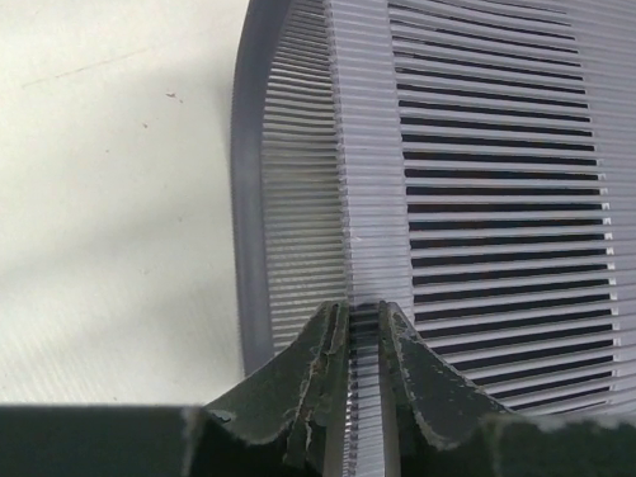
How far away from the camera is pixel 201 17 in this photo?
1.327ft

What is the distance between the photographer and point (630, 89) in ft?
0.647

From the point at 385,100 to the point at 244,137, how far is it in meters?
0.151

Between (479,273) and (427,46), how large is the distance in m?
0.071

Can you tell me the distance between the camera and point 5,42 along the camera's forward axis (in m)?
0.378

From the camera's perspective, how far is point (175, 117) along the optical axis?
0.393 meters

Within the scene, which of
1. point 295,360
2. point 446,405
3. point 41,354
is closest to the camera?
point 446,405

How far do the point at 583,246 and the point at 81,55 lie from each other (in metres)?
0.345

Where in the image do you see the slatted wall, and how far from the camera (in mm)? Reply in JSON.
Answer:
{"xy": [611, 189], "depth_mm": 184}

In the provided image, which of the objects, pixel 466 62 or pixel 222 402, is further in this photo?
pixel 466 62

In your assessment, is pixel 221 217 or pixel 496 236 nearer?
pixel 496 236

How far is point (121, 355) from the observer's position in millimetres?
370

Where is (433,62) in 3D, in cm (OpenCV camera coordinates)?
(3.5, -5.2, 16.7)

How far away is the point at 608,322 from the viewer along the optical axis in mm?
177

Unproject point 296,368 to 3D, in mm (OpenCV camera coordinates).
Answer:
(-4, 23, 96)

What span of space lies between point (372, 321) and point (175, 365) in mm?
265

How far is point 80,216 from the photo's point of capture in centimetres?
37.5

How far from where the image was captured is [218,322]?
1.256 ft
